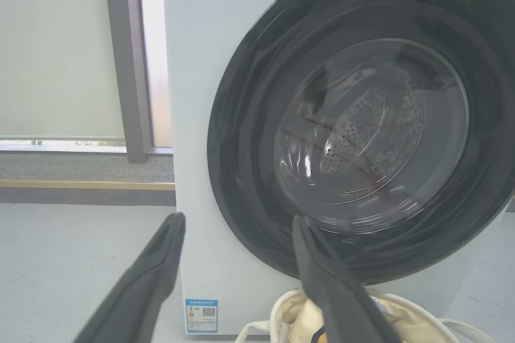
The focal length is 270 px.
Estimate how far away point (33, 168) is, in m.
1.277
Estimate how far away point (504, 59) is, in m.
0.338
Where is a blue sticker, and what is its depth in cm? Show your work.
Pixel: (201, 309)
Opposite edges: (186, 316), (217, 316)
Size in pixels = 217 - 186 = 31 px
True size: about 6.9 cm
Distance = focal length * true size / size in pixels = 270 * 6.9 / 31 = 60.1 cm
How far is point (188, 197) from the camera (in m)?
0.459
